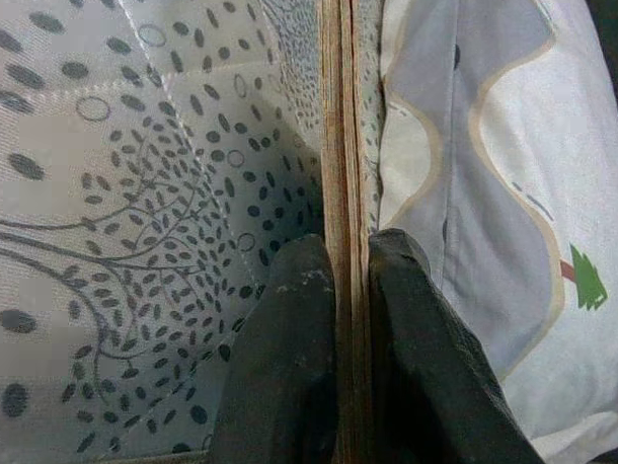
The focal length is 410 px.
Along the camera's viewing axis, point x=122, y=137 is 13.6 centimetres out.
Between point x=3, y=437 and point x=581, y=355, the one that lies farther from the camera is point x=581, y=355.
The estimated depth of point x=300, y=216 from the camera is 22.1 centimetres.
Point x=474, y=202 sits 28.5 centimetres from the camera.
